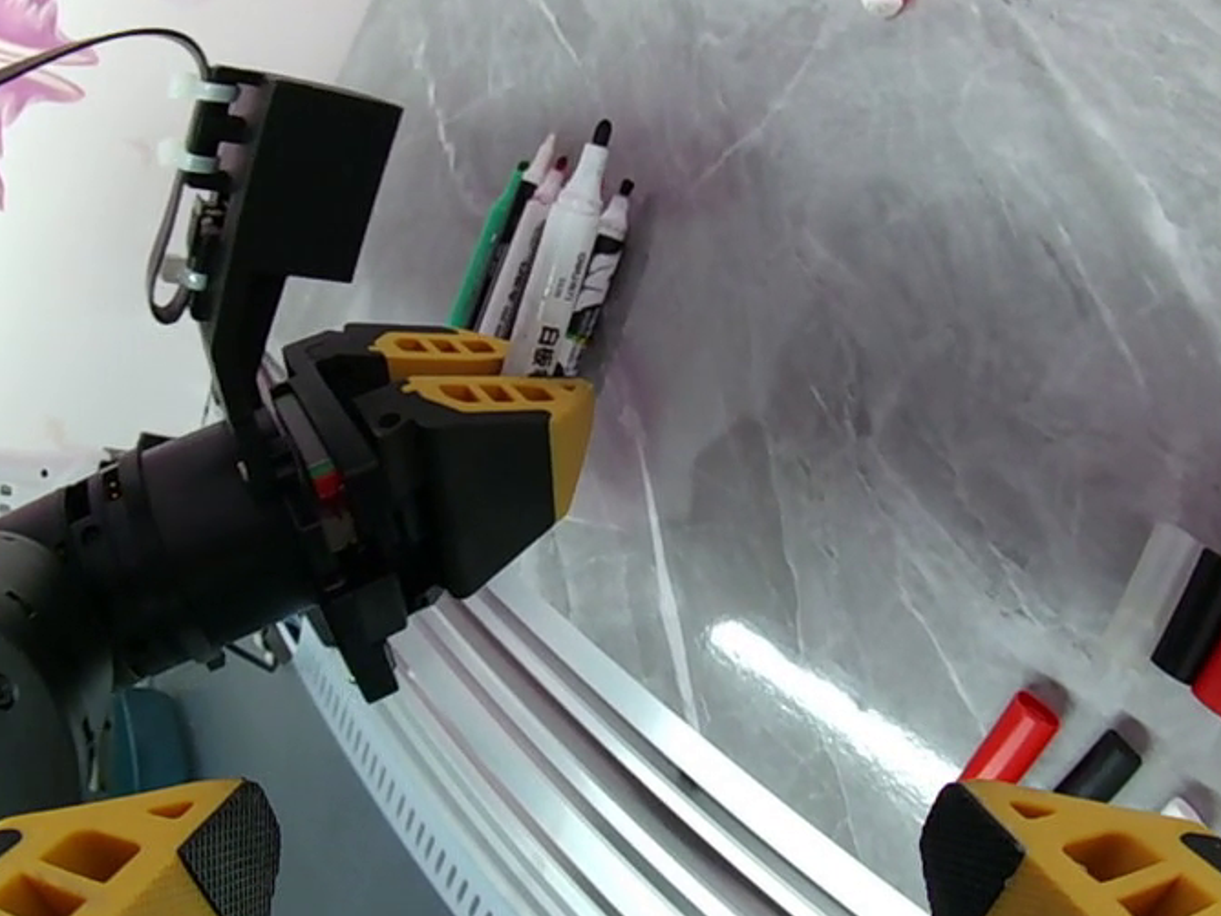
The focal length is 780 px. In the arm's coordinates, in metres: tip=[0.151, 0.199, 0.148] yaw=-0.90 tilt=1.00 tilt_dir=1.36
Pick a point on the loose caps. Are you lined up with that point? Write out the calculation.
Loose caps: at (1207, 617)
Spot straight below the gripper: (964, 710)
Error right in the picture ≈ 0.073 m
Error up in the picture ≈ 0.019 m
Picture right, in the arm's axes = (cos(yaw), sin(yaw)) = (cos(-0.90), sin(-0.90)) = (0.622, -0.783)
Picture up, in the arm's axes = (-sin(yaw), cos(yaw)) = (0.783, 0.622)
Move = error right · picture right + error up · picture up = 0.073 · (0.622, -0.783) + 0.019 · (0.783, 0.622) = (0.060, -0.045) m
New position = tip + move = (0.151, 0.199) + (0.060, -0.045) = (0.211, 0.154) m
Length of the move = √(0.060² + (-0.045)²) = 0.075 m
Lined up (within 0.02 m)? 0.075 ≥ 0.02, so no
